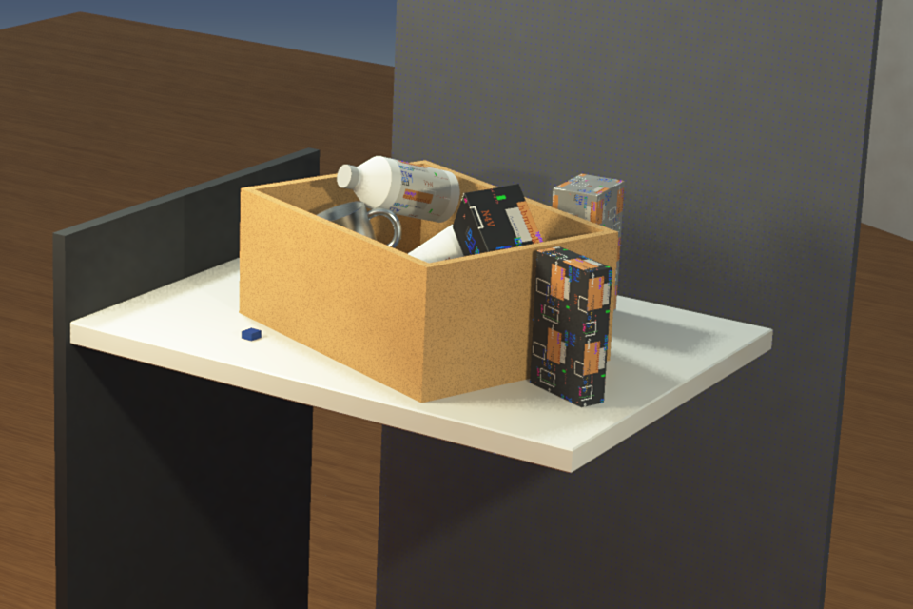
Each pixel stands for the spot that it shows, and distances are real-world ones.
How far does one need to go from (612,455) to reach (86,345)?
93.0 cm

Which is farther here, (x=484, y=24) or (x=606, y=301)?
(x=484, y=24)

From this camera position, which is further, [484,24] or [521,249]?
[484,24]

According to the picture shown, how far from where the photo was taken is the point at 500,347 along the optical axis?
9.853 ft

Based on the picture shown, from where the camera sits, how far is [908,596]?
14.788 feet

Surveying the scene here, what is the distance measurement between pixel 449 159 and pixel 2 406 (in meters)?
1.809

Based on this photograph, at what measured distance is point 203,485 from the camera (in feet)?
11.542

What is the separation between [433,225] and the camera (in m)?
3.359

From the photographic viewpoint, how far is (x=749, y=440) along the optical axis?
3.612 metres

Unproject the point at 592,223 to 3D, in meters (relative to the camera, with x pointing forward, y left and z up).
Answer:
(3.107, -0.172, 0.103)

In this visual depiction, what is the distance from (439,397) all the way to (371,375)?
4.17 inches

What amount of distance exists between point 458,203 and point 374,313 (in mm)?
357

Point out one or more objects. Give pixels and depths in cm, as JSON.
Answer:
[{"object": "box", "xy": [571, 325], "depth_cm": 294.7}]

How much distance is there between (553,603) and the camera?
3.867m

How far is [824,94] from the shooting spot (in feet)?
11.210

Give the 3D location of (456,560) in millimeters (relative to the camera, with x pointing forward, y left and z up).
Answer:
(3946, -1, -411)

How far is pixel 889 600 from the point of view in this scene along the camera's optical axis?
448.4 centimetres

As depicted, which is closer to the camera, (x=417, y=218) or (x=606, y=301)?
(x=606, y=301)
